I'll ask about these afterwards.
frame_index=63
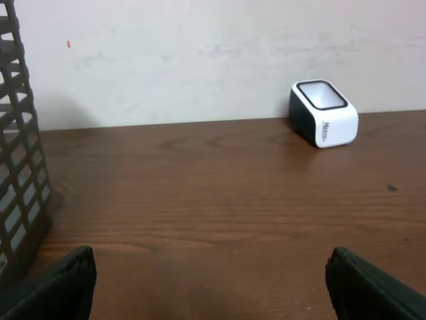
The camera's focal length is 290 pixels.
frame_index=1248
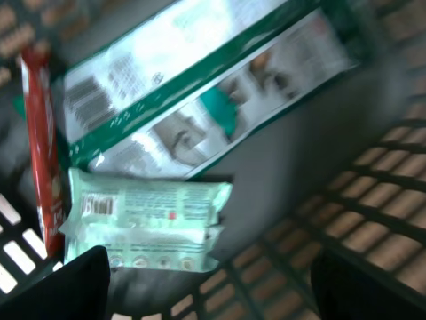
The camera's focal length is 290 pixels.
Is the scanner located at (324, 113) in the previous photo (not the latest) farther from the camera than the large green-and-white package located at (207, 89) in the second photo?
yes
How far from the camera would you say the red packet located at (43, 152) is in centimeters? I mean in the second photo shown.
23
